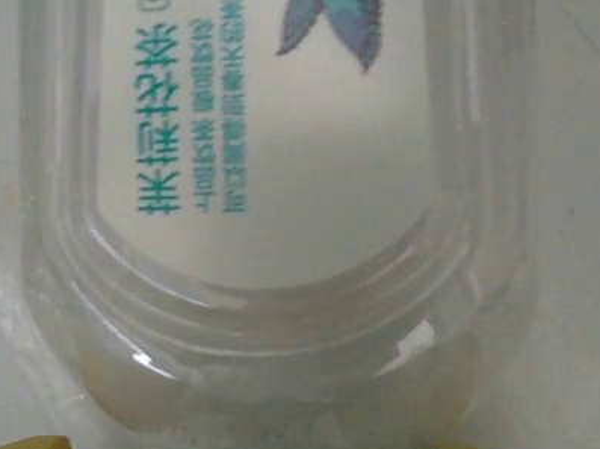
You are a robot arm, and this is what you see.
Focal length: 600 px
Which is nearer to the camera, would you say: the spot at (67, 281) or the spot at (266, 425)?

The spot at (266, 425)

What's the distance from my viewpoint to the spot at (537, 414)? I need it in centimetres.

10.8 cm

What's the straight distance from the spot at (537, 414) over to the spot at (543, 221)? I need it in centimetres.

3.4 cm

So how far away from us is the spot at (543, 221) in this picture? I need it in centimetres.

11.0 cm

